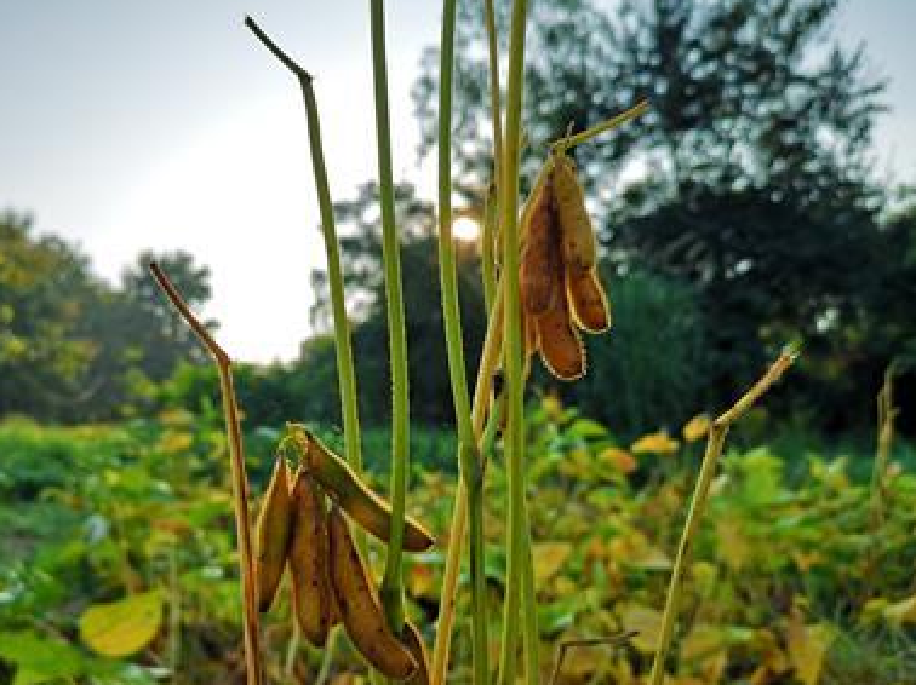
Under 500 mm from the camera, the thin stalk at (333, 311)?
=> Yes
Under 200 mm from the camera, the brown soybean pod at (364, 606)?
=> No
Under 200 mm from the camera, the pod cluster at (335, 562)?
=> No
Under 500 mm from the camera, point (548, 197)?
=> Yes
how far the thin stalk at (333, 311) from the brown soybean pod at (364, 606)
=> 80 mm
